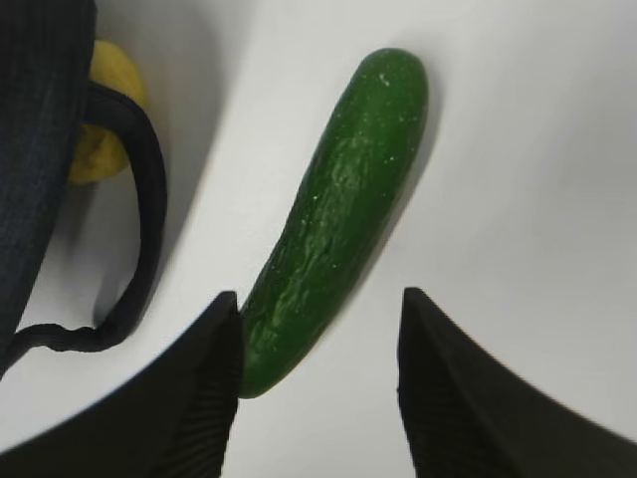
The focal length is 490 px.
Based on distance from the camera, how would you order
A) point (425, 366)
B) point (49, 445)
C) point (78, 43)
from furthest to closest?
point (78, 43) > point (425, 366) > point (49, 445)

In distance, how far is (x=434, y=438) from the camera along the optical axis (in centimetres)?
8.8

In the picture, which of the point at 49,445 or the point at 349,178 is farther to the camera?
the point at 349,178

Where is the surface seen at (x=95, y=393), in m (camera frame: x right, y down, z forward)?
(-0.135, 0.103, 0.295)

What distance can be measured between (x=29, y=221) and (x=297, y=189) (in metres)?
0.123

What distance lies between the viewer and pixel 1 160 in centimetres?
15.2

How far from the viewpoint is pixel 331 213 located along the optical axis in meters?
0.209

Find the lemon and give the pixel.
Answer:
[101,155]

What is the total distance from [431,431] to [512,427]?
27mm

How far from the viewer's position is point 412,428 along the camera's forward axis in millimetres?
104

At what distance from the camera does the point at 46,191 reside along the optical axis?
0.527ft

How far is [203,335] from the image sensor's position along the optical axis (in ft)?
0.306

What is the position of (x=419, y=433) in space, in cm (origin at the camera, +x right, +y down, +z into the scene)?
(2.0, 4.3, 9.9)

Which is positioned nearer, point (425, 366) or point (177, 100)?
point (425, 366)

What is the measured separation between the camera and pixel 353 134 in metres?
0.204

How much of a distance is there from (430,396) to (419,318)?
1.6cm

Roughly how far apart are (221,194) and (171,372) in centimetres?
18.5

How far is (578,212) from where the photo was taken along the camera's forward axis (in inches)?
8.86
